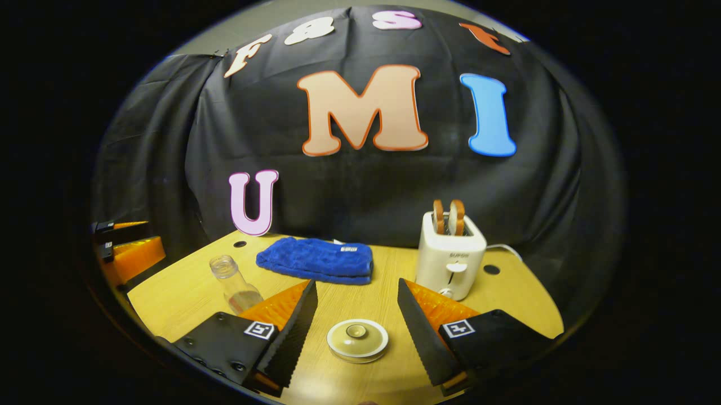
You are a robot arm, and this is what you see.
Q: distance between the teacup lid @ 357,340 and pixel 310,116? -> 62.1 cm.
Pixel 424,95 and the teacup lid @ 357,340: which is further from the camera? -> Pixel 424,95.
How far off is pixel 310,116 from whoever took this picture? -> 47.1 cm.
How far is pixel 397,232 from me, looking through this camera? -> 56.8 cm.
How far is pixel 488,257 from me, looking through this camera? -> 44.0 cm.
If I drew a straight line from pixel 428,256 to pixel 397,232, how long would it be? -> 26.4 cm.
